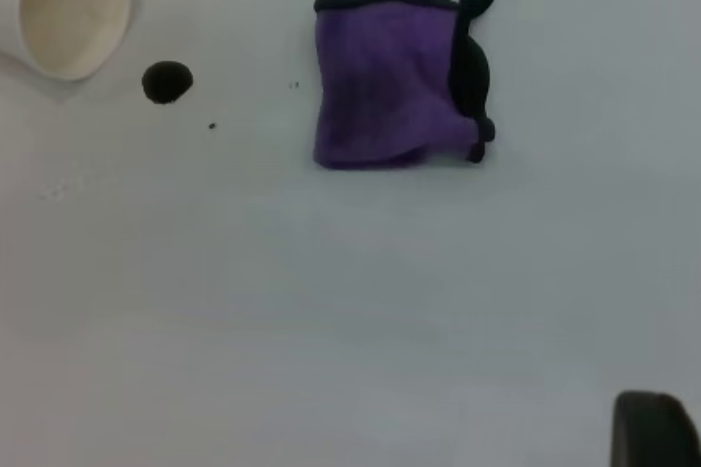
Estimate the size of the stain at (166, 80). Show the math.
True size ~ 2.8 cm
Edge pixels: (149, 98), (181, 65)
Size in pixels = sqrt((181 - 149)**2 + (98 - 65)**2) = 46 px
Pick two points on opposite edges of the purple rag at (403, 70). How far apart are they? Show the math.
True size ~ 9.8 cm
Edge pixels: (320, 70), (488, 72)
Size in pixels = sqrt((488 - 320)**2 + (72 - 70)**2) = 168 px
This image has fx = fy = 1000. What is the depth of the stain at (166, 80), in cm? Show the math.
Distance from the camera = focal length * true size / size in pixels = 1000 * 2.8 / 46 = 60.9 cm
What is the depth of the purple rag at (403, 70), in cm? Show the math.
Distance from the camera = focal length * true size / size in pixels = 1000 * 9.8 / 168 = 58.3 cm
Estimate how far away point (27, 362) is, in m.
0.51
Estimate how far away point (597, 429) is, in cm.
47.8
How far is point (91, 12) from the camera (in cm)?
62.6
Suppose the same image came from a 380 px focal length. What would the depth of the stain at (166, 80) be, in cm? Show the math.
Distance from the camera = focal length * true size / size in pixels = 380 * 2.8 / 46 = 23.1 cm
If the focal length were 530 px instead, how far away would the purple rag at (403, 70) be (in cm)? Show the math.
Distance from the camera = focal length * true size / size in pixels = 530 * 9.8 / 168 = 30.9 cm
